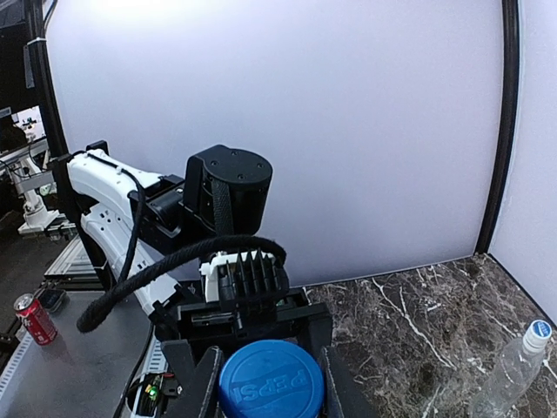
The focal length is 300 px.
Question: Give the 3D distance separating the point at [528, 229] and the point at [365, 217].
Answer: ~16.5 in.

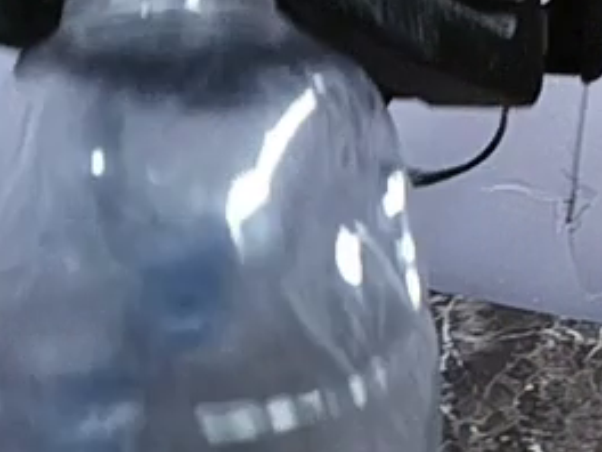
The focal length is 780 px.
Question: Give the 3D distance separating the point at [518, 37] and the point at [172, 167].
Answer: ~2.8 in.

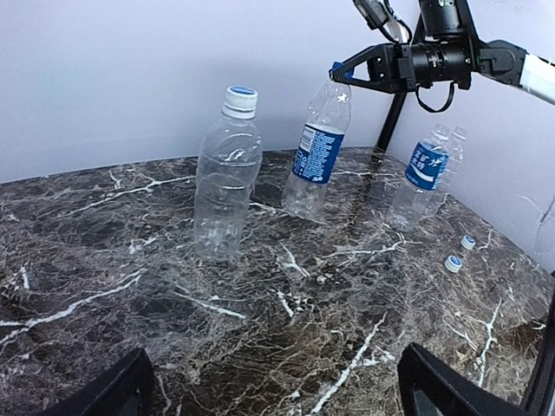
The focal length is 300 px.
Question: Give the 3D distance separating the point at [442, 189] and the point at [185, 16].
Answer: ~24.3 in.

